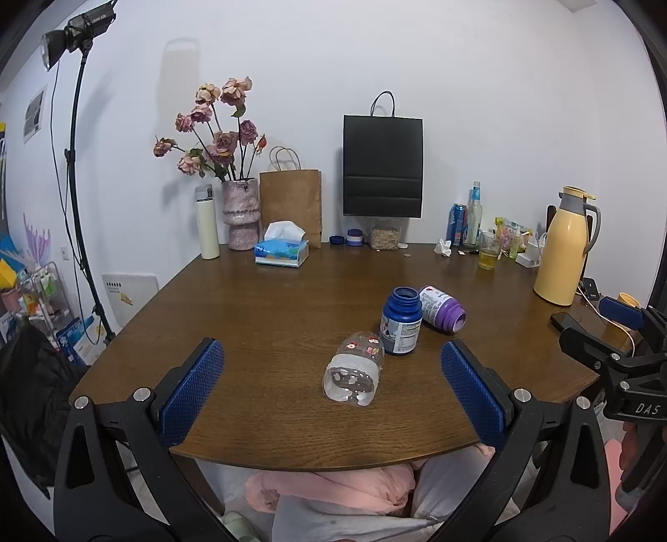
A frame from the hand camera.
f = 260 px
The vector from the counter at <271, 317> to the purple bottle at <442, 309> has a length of 0.316 m.
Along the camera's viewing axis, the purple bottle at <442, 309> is 0.413 m out.
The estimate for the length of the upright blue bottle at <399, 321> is 0.108 m.
